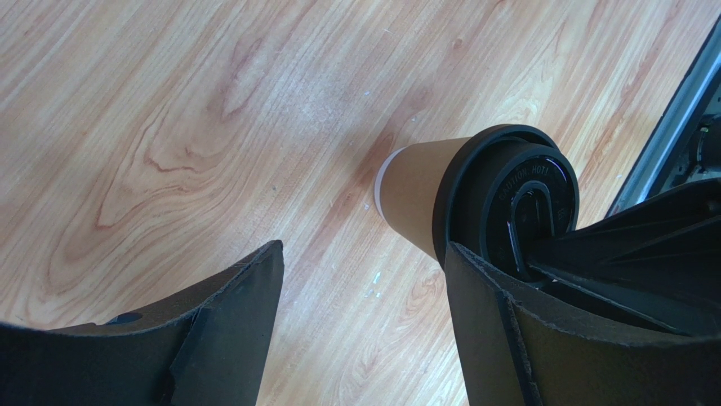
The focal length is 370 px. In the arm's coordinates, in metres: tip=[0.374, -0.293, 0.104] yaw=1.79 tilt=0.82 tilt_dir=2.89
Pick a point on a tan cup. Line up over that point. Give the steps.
Tan cup: at (414, 199)
Spot straight below the gripper: (301, 214)
Gap right in the picture: about 0.044 m
Gap up in the picture: about 0.016 m
Picture right, in the arm's axes = (cos(yaw), sin(yaw)) = (cos(1.79), sin(1.79)) = (-0.217, 0.976)
Picture up, in the arm's axes = (-sin(yaw), cos(yaw)) = (-0.976, -0.217)
Move = gap right * picture right + gap up * picture up = 0.044 * (-0.217, 0.976) + 0.016 * (-0.976, -0.217) = (-0.025, 0.039) m
Target = tip + move = (0.374, -0.293) + (-0.025, 0.039) = (0.349, -0.254) m
Length of the move = sqrt((-0.025)^2 + 0.039^2) = 0.046 m
Lined up already (within 0.02 m)? 0.046 >= 0.02, so no
